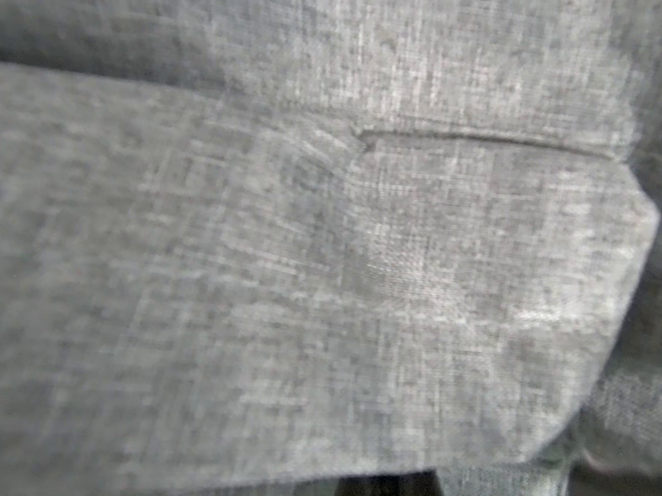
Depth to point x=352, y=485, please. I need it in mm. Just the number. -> 74
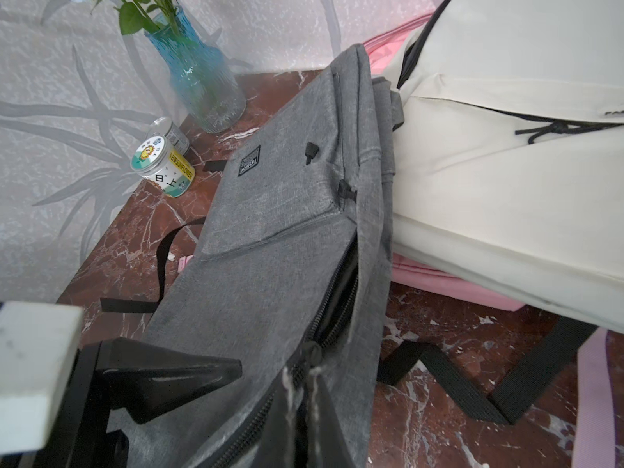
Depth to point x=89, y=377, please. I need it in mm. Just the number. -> 130
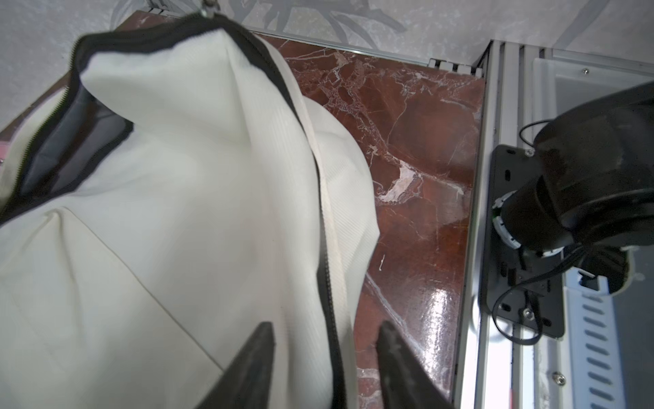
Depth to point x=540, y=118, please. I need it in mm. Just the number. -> 323
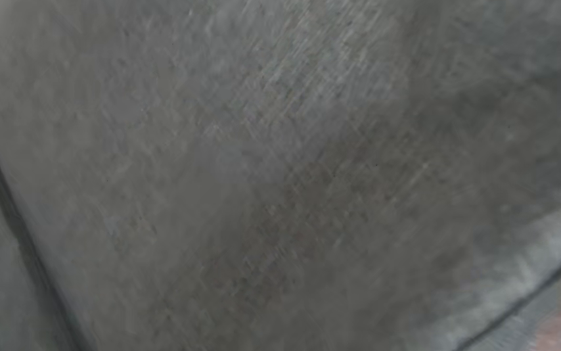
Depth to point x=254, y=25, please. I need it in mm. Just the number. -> 126
